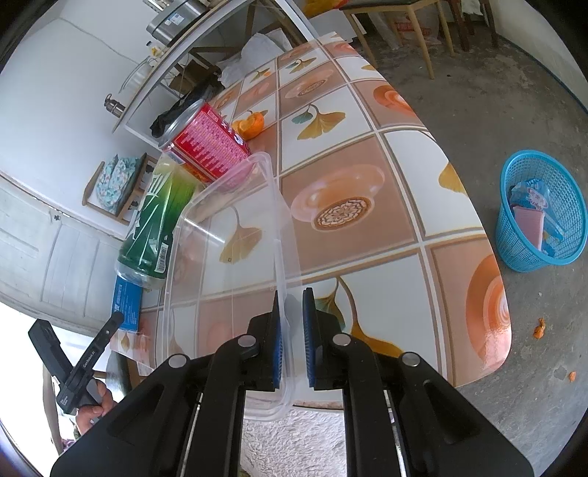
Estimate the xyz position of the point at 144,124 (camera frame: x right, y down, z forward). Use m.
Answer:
(-1.276, -1.043, 1.488)

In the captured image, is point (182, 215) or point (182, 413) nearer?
point (182, 413)

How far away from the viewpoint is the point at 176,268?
23.9 centimetres

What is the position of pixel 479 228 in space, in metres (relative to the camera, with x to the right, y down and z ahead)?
(0.110, -0.009, 0.098)

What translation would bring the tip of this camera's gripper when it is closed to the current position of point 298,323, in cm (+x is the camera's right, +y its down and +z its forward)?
(0.4, 1.2, 0.3)

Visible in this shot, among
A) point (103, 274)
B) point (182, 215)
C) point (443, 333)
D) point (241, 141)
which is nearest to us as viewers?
point (443, 333)

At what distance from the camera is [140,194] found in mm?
1145

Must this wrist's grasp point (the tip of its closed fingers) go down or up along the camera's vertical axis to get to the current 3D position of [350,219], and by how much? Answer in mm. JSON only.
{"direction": "up", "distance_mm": 52}

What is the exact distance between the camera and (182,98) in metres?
1.152

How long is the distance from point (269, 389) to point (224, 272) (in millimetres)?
136

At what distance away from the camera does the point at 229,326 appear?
0.537 feet

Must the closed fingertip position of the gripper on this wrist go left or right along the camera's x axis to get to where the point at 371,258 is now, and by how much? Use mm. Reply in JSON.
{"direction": "right", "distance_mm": 45}

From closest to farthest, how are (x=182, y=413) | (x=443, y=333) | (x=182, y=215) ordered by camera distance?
(x=182, y=413)
(x=443, y=333)
(x=182, y=215)

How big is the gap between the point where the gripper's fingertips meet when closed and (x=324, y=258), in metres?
0.036

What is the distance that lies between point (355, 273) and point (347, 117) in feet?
0.467

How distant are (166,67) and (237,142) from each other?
3.295 ft

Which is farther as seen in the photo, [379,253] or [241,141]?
[241,141]

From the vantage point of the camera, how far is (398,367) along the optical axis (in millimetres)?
61

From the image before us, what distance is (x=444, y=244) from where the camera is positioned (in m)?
0.102

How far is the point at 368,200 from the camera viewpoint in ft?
0.452

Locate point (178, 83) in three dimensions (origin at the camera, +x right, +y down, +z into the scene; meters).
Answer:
(-0.896, -1.278, 1.318)

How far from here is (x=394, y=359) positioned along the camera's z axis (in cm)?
6.7

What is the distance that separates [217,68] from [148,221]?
1.517 meters

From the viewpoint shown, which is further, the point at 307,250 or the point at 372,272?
the point at 307,250

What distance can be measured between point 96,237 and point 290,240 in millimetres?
1962

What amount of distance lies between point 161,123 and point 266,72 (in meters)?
1.147

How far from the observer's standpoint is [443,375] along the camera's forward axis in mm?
77
